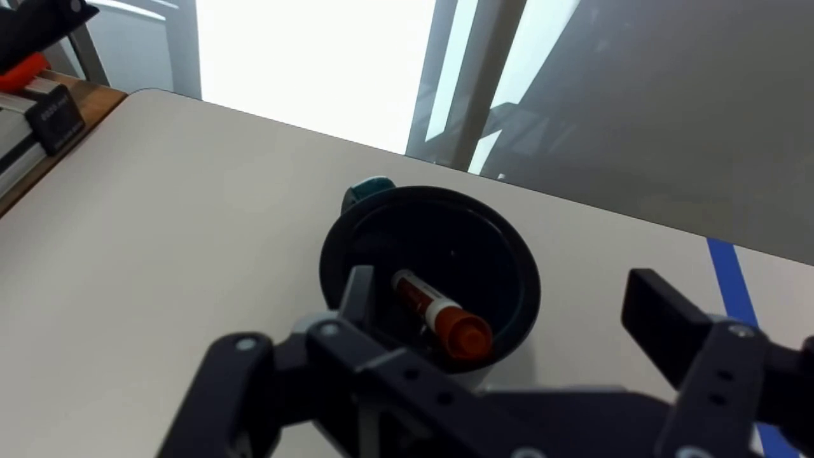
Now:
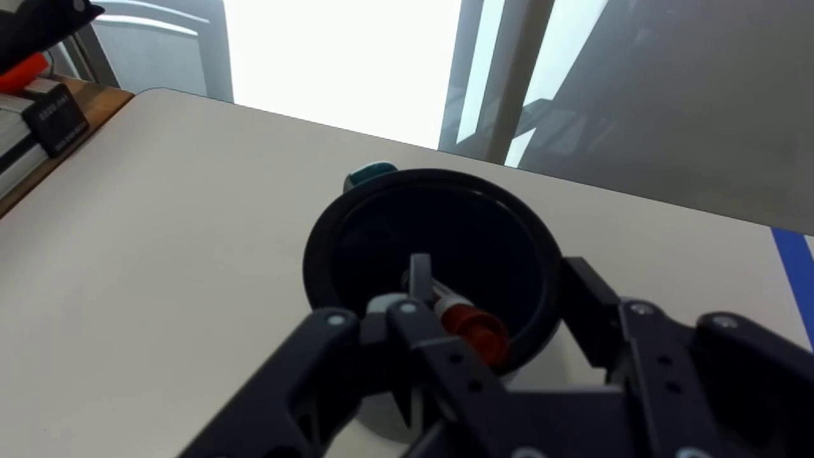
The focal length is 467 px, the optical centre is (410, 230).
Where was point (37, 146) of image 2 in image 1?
[37, 145]
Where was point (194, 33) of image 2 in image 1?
[162, 18]
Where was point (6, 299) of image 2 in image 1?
[17, 294]
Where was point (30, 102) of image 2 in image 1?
[33, 102]
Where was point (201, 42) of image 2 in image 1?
[168, 28]
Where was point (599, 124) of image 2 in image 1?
[561, 127]
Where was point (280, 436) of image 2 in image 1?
on the gripper
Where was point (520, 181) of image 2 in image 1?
[496, 193]
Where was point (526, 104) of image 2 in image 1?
[494, 107]
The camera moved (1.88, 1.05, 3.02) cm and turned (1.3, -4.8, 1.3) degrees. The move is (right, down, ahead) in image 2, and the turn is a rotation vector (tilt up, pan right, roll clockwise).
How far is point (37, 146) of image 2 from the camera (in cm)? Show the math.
Match in image 1: (37, 145)
Lens distortion: small
With the camera's turn undone = (37, 145) rotated by (-1.3, 4.8, -1.3) degrees = (97, 168)
Disparity in x = 97 - 37 = 60 px
Pixels from centre = 97 - 410 = -313 px
Depth = (focal length × move right - pixels from centre × move ahead) / disparity = (467 × 1.88 - (-313) × 3.02) / 60 = (877.96 - (-945.26)) / 60 = 1823.22 / 60 = 30.4 cm
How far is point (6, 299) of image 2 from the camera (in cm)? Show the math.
Match in image 1: (17, 294)
Lens distortion: small
With the camera's turn undone = (17, 294) rotated by (-1.3, 4.8, -1.3) degrees = (80, 308)
Disparity in x = 80 - 6 = 74 px
Pixels from centre = 80 - 410 = -330 px
Depth = (focal length × move right - pixels from centre × move ahead) / disparity = (467 × 1.88 - (-330) × 3.02) / 74 = (877.96 - (-996.6)) / 74 = 1874.56 / 74 = 25.3 cm
